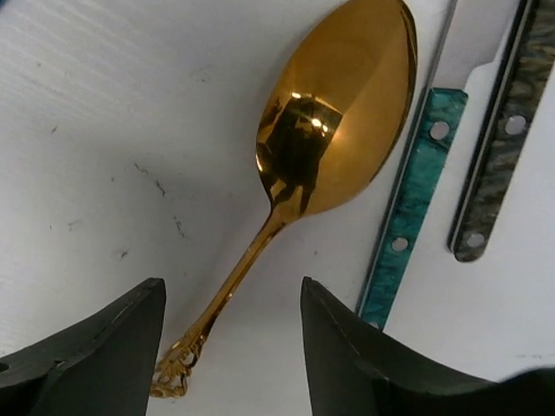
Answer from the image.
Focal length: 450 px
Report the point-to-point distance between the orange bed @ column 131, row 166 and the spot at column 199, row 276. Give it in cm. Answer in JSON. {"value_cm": null}
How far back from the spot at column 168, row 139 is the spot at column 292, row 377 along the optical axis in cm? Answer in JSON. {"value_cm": 8.0}
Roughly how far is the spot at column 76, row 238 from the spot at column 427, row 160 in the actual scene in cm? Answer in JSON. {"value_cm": 13.0}
